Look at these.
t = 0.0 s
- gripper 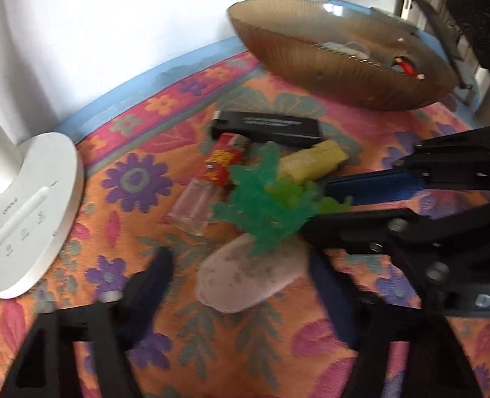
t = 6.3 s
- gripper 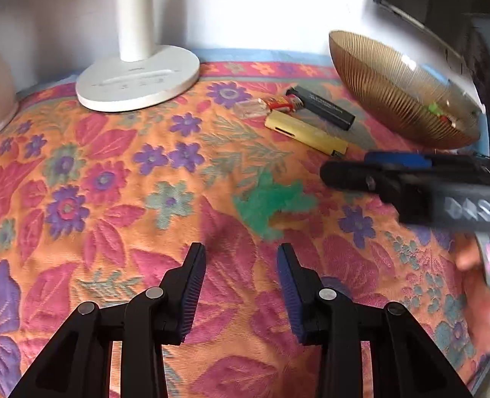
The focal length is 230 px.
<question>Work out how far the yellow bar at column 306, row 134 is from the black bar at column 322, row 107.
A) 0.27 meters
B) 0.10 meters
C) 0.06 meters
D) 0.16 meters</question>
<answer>C) 0.06 meters</answer>
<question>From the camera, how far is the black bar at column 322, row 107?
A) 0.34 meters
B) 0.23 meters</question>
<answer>B) 0.23 meters</answer>
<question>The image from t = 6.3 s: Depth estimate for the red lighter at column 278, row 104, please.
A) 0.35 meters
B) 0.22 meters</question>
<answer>B) 0.22 meters</answer>
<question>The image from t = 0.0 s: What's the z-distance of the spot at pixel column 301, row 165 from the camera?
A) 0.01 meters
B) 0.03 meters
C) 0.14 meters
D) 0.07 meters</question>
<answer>C) 0.14 meters</answer>
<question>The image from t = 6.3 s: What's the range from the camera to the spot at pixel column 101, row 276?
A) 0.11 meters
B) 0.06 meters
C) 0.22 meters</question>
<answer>A) 0.11 meters</answer>
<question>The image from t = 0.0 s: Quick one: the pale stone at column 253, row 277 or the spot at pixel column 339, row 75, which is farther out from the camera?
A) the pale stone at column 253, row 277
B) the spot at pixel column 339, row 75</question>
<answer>B) the spot at pixel column 339, row 75</answer>
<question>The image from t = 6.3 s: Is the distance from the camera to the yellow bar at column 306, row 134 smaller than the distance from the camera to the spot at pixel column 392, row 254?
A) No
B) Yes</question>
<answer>A) No</answer>
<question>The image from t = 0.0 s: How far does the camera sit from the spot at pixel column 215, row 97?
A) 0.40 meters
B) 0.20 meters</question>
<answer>B) 0.20 meters</answer>
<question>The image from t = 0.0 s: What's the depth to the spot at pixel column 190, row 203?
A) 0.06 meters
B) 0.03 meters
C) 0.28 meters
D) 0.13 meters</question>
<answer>D) 0.13 meters</answer>
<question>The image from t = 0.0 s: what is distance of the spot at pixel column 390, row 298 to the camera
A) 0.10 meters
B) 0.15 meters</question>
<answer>A) 0.10 meters</answer>
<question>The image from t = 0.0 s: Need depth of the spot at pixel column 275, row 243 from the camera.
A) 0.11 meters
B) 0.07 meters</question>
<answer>A) 0.11 meters</answer>
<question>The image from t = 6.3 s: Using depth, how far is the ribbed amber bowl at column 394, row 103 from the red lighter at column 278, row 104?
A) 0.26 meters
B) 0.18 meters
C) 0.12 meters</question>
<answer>C) 0.12 meters</answer>
